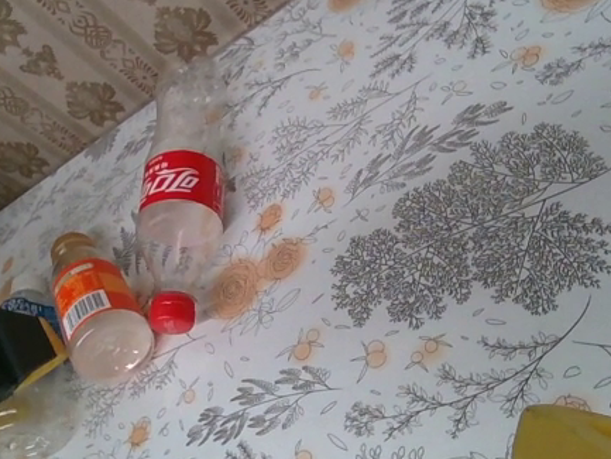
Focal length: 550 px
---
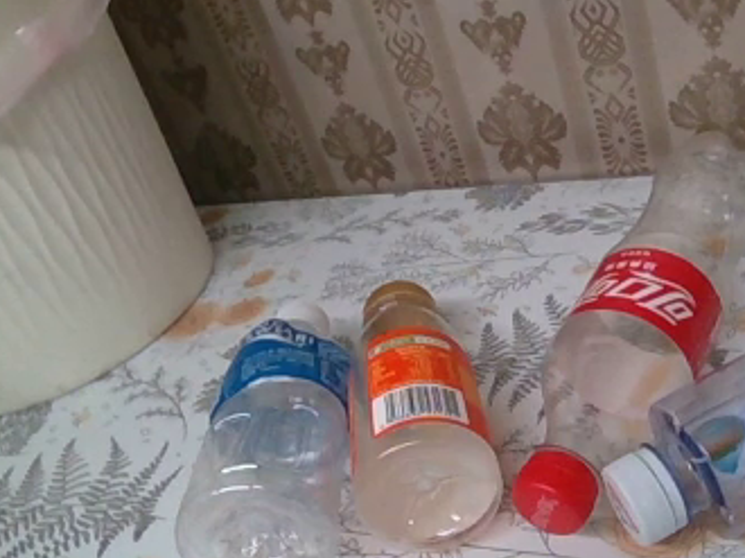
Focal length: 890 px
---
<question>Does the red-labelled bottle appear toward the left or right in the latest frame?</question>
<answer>right</answer>
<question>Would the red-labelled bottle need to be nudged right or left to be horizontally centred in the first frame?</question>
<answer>right</answer>
